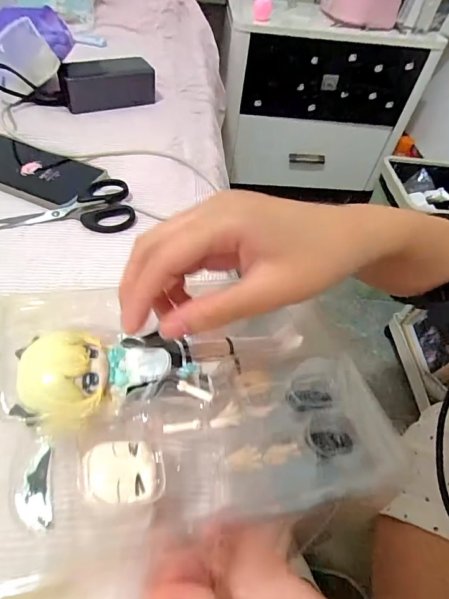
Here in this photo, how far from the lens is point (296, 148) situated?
1074 millimetres

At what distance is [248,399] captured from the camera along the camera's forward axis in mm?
197

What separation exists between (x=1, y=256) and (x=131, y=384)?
22.2 cm

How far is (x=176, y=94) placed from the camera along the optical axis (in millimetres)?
593

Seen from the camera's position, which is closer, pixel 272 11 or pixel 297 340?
pixel 297 340

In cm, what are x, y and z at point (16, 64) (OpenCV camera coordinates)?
(-26.7, -30.0, 45.8)

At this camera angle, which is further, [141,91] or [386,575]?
[141,91]

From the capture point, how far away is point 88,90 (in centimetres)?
50.2

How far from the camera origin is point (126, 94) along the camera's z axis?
1.734 feet

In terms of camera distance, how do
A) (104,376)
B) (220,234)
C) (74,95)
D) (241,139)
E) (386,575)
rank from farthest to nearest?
(241,139) > (74,95) > (386,575) > (104,376) > (220,234)

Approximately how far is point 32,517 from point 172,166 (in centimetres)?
39.5

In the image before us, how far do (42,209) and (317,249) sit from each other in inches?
11.92

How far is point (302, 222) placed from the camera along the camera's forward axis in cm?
16.8

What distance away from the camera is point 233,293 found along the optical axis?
0.574ft

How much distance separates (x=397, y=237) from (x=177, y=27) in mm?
813

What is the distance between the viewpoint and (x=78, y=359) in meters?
0.183

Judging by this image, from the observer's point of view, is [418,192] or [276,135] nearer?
[418,192]

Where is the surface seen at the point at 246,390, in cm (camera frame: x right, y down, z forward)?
(1.2, 5.1, 20.1)

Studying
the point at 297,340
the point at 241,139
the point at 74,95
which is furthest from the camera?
the point at 241,139

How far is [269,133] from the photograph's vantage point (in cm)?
103.9

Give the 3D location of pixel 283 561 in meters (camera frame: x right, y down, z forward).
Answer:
(0.032, 0.145, 0.195)

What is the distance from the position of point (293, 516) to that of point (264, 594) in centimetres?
4.5

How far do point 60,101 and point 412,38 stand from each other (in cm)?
85.9
